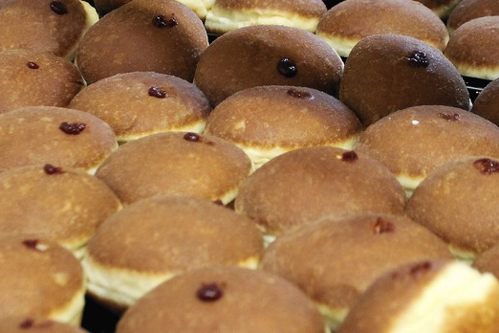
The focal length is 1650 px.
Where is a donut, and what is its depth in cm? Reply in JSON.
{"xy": [163, 247], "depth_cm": 81.8}
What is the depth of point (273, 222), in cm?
86.5
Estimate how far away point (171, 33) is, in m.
1.118
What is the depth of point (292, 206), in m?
0.869
